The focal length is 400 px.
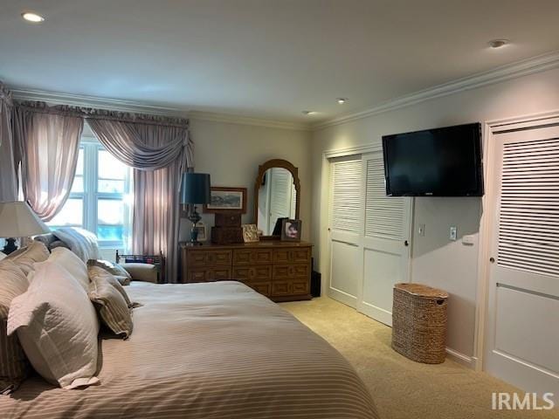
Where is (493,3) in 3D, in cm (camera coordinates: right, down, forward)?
(113, -109, 210)

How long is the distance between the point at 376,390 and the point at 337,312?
6.54 feet

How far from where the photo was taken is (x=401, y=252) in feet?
14.0

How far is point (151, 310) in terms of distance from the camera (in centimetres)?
244

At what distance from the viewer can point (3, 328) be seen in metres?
1.53

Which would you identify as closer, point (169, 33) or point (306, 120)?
point (169, 33)

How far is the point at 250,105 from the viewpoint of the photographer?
15.5ft

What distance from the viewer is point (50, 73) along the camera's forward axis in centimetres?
367

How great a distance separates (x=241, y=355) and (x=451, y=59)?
8.57 ft

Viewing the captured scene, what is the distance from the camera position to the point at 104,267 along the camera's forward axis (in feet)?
10.4

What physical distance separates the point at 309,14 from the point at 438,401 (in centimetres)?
274

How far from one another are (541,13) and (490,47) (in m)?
0.53

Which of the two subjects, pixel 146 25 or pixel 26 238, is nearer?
pixel 146 25

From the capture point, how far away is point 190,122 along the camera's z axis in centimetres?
521

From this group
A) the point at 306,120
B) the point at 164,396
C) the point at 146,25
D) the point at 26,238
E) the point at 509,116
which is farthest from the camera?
the point at 306,120

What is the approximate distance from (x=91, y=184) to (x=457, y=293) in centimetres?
424

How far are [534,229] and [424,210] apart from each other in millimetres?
1083

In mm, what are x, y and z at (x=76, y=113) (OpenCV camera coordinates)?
(-2310, -1098, 4504)

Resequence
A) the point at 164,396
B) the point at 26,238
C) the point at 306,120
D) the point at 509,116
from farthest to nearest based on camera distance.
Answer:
the point at 306,120
the point at 26,238
the point at 509,116
the point at 164,396

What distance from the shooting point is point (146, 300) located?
8.87 ft

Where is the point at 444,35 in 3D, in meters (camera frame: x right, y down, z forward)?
(1.06, -1.12, 2.54)

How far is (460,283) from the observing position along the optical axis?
353 centimetres

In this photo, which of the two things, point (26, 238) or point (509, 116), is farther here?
point (26, 238)
